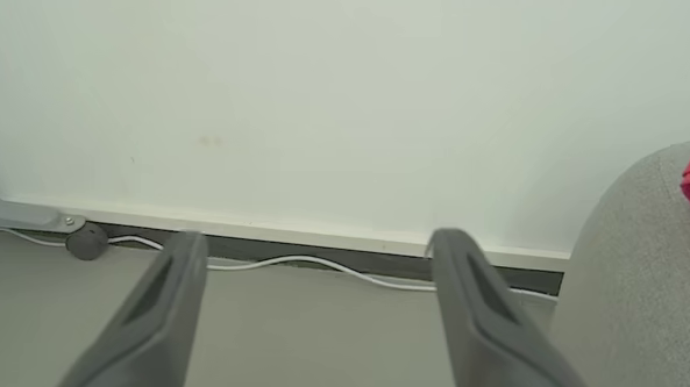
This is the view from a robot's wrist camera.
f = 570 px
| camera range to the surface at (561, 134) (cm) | 62.1 |
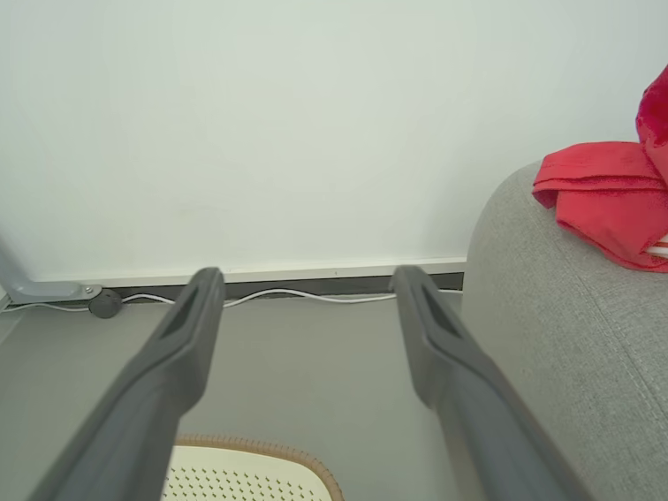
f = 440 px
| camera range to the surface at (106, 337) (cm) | 72.6 |
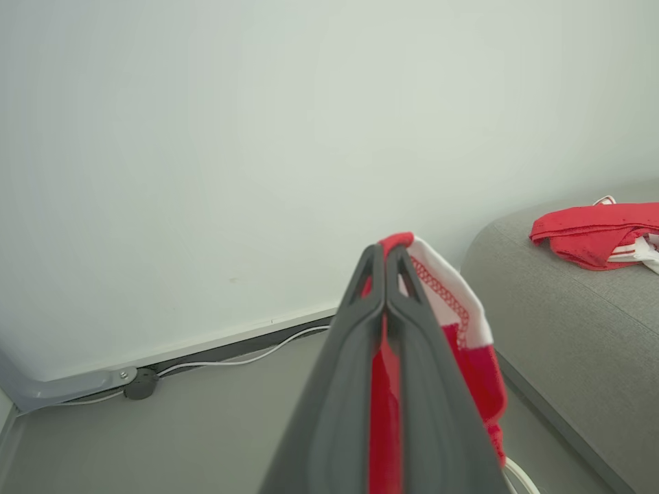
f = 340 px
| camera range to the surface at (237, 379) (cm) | 67.6 |
